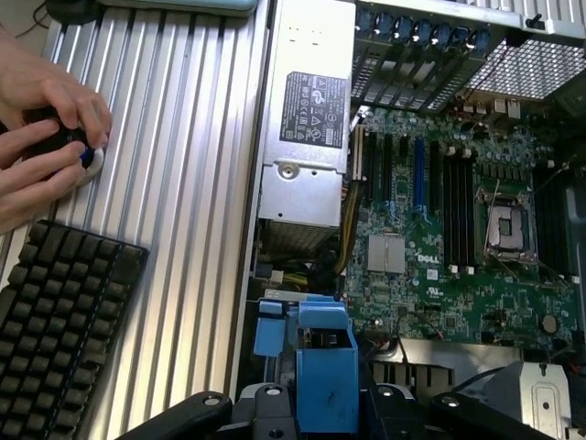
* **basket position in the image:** Not in view
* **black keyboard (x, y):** (64, 321)
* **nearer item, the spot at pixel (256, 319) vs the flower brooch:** Can't see any flower brooch
